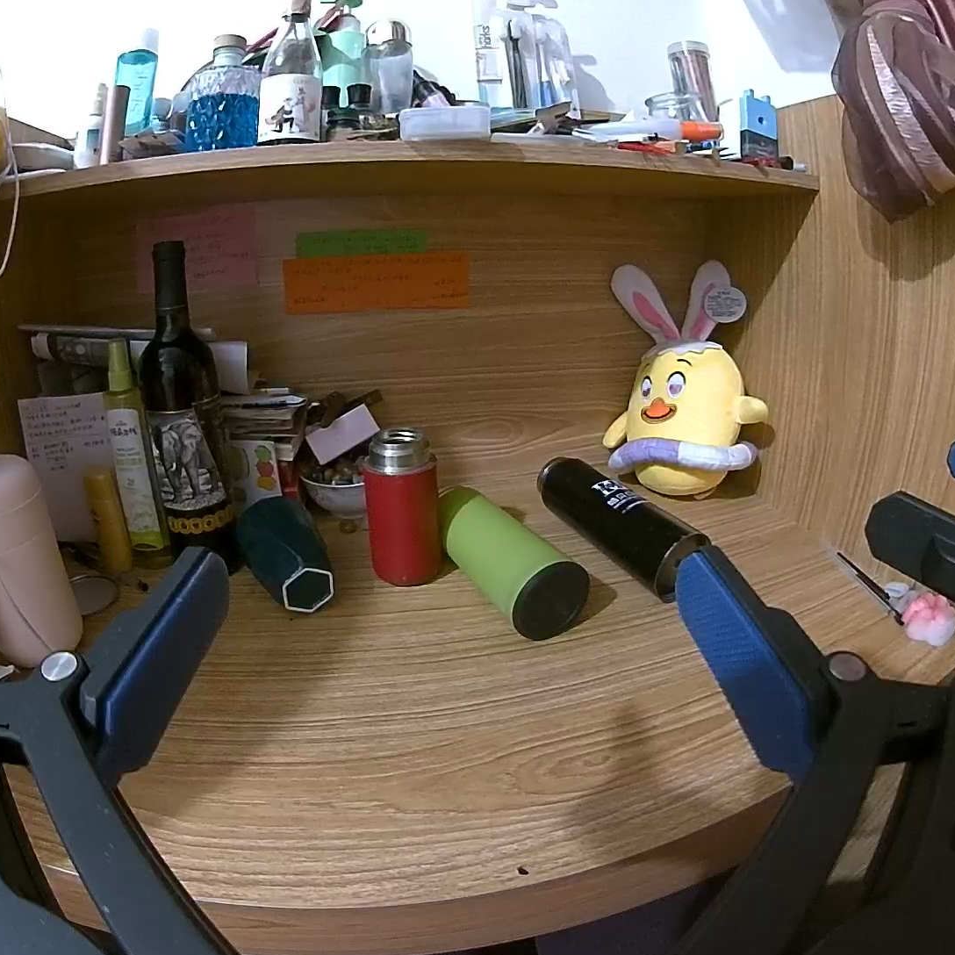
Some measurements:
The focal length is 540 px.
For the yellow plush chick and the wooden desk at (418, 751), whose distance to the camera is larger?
yellow plush chick
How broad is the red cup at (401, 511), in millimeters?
58
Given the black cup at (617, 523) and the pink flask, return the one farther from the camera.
black cup
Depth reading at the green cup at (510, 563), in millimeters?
375
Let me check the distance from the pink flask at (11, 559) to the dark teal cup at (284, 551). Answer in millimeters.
213
